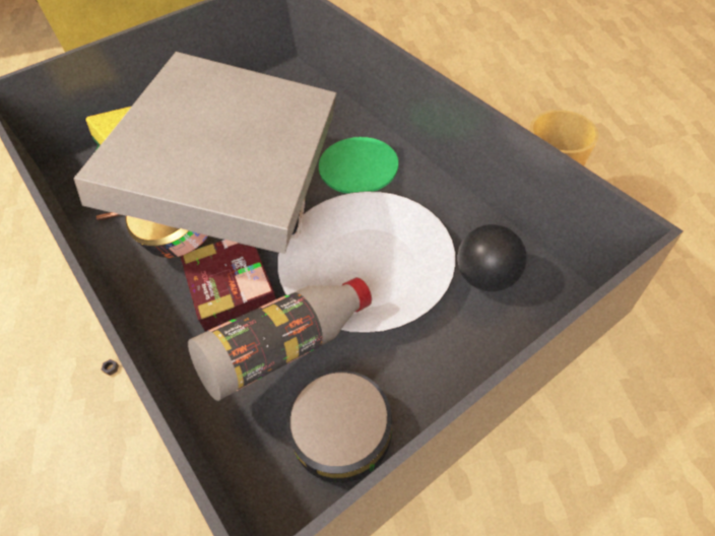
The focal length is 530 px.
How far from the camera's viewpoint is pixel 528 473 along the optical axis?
1.405 ft

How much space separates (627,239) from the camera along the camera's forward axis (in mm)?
459

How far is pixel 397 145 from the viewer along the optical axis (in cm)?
67.1

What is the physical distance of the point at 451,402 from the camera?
0.47 m

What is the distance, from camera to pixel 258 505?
0.42m

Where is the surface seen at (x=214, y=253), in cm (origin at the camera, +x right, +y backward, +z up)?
(-14.5, -54.5, 1.5)

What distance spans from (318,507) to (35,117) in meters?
0.56

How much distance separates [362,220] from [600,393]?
292mm

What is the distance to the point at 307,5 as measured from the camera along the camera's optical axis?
2.303 ft

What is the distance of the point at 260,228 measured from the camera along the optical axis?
0.45 metres

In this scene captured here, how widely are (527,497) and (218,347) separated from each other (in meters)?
0.27

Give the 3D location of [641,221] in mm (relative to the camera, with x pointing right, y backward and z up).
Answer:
(236, -437, 38)

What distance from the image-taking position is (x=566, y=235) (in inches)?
20.49

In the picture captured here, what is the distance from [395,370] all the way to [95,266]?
343mm

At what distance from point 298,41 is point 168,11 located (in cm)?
20.4

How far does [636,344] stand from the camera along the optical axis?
49.0 centimetres

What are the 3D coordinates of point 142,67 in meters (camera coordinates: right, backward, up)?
(-0.272, -0.683, 0.255)

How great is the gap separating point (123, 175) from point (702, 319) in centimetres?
54.5
